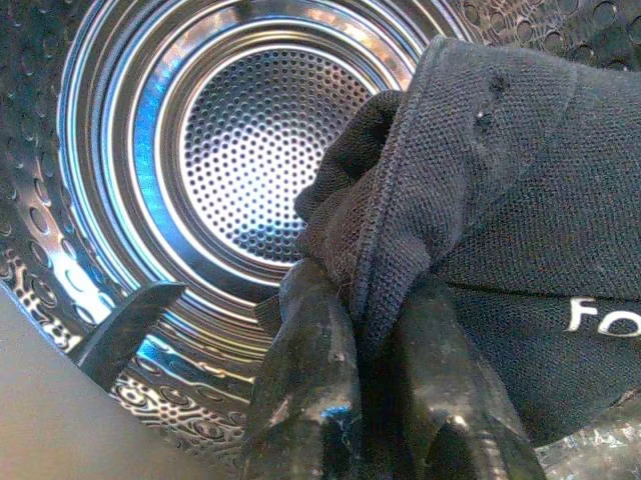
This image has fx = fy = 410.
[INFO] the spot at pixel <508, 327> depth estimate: 0.10 meters.
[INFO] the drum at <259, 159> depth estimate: 0.60 meters.
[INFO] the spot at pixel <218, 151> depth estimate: 0.59 meters.
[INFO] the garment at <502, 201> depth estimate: 0.09 meters.
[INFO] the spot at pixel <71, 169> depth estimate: 0.48 meters.
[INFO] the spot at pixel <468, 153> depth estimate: 0.08 meters.
